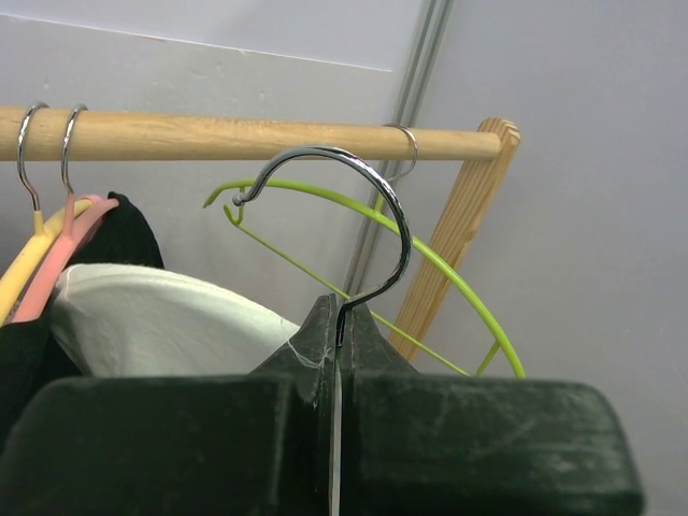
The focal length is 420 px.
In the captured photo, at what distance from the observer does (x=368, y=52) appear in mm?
616

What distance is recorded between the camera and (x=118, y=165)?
1.573ft

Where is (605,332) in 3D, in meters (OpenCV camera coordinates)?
(0.350, 0.097, 0.558)

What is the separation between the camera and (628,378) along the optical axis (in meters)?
0.549

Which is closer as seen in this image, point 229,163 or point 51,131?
point 51,131

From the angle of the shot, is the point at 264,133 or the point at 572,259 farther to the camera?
the point at 572,259

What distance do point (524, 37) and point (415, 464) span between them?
2.163 feet

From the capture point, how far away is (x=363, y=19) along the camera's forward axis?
0.581 m

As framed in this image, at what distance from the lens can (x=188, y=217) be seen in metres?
0.574

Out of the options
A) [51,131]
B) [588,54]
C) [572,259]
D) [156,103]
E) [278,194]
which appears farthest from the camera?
[278,194]

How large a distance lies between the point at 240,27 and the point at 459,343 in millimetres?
587

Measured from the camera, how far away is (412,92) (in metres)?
0.685

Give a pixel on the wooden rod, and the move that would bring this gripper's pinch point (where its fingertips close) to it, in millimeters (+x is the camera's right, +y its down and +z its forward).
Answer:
(215, 133), offset (-81, -98, 120)

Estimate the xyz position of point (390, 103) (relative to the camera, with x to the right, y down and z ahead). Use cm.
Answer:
(7.7, -25.9, 69.8)

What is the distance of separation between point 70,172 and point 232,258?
259 millimetres

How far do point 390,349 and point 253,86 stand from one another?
1.680 feet

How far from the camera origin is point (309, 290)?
0.838 metres

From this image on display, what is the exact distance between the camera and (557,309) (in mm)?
600
